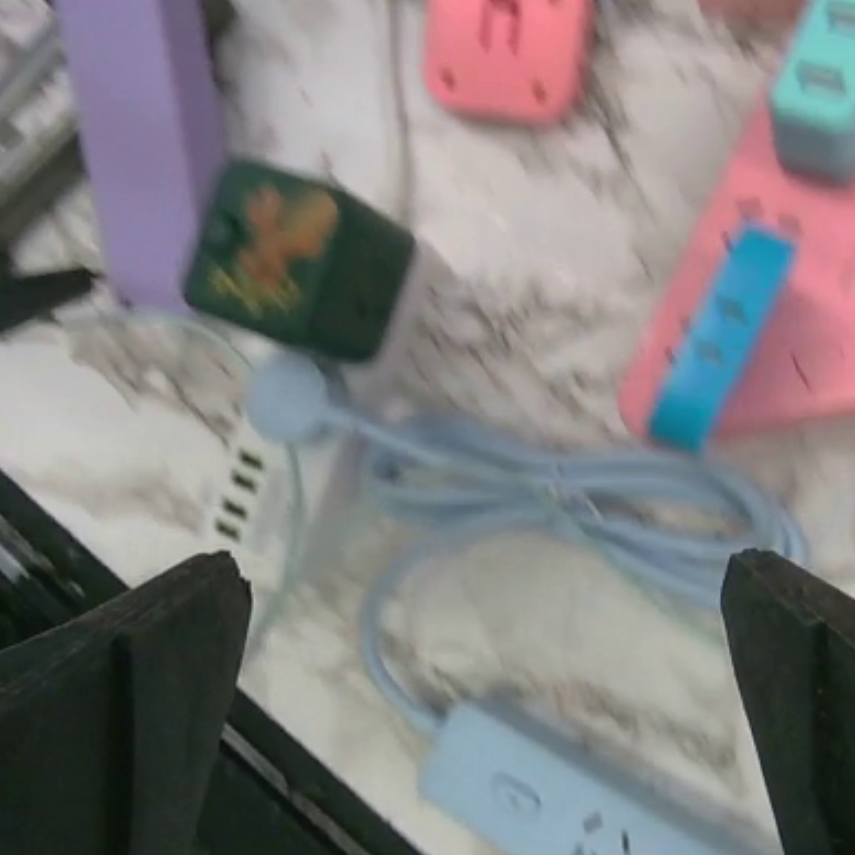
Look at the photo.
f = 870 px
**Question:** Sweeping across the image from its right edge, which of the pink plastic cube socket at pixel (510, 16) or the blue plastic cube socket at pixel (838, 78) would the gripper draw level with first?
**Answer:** The blue plastic cube socket.

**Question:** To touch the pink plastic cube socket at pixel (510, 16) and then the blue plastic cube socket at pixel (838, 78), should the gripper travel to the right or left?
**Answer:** Right.

